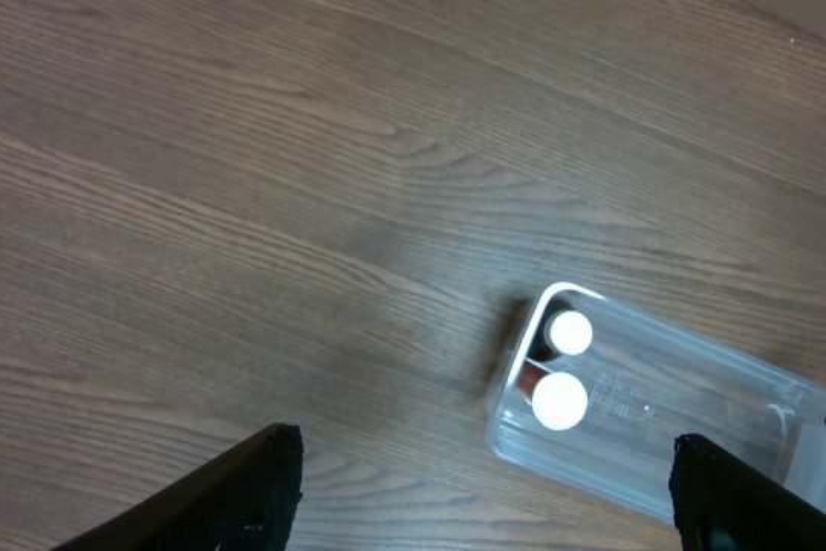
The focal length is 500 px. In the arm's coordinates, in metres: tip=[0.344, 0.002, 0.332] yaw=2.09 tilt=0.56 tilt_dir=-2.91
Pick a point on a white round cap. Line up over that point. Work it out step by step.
White round cap: at (560, 398)
Where the gripper would land: (415, 345)
Gap right in the picture ≈ 0.082 m
Gap up in the picture ≈ -0.024 m
Picture right, in the arm's axes = (cos(yaw), sin(yaw)) = (cos(2.09), sin(2.09)) = (-0.496, 0.868)
Picture up, in the arm's axes = (-sin(yaw), cos(yaw)) = (-0.868, -0.496)
Move = gap right × picture right + gap up × picture up = 0.082 × (-0.496, 0.868) + (-0.024) × (-0.868, -0.496) = (-0.020, 0.083) m
Target = tip + move = (0.344, 0.002) + (-0.020, 0.083) = (0.324, 0.085) m
Distance to move = √((-0.020)² + 0.083²) = 0.085 m
Lined up before the move (within 0.02 m)? 0.085 ≥ 0.02, so no
